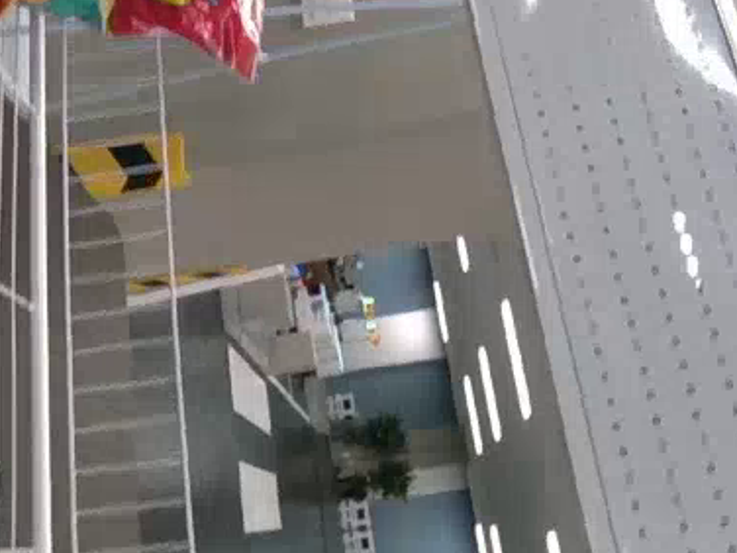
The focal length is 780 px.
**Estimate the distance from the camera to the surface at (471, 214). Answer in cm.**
224.1 cm

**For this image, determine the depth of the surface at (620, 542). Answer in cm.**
47.9 cm

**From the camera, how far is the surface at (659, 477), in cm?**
49.0 cm

